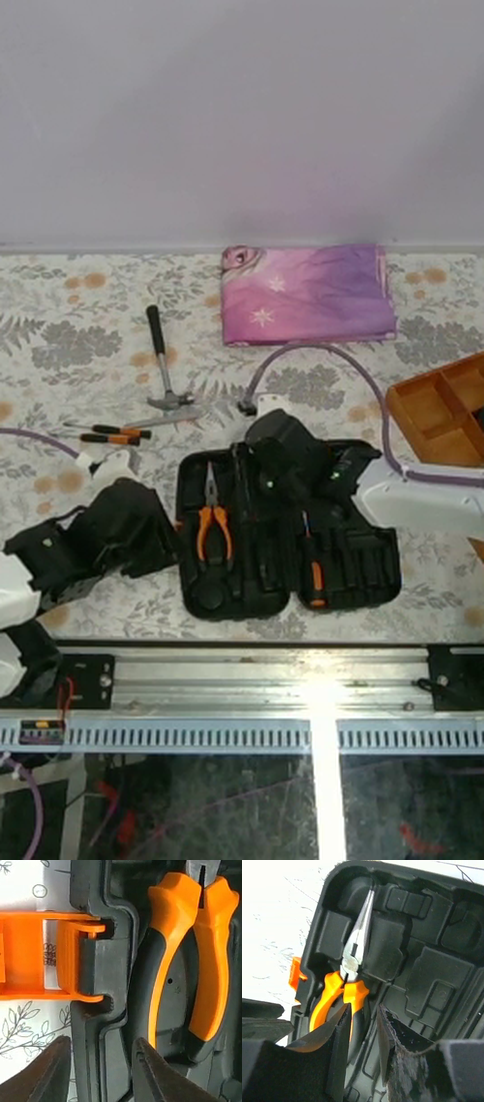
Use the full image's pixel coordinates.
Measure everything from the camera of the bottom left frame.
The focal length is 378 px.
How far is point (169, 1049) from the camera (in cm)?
19.8
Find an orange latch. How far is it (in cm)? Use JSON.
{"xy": [24, 956], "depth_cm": 15.8}
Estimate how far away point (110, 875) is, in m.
0.139
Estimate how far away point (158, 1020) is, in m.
0.189
